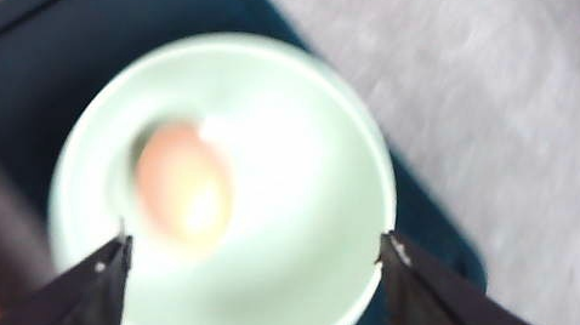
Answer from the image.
<question>The egg near (181, 172): how wide (metres)? Number only.</question>
<answer>0.06</answer>
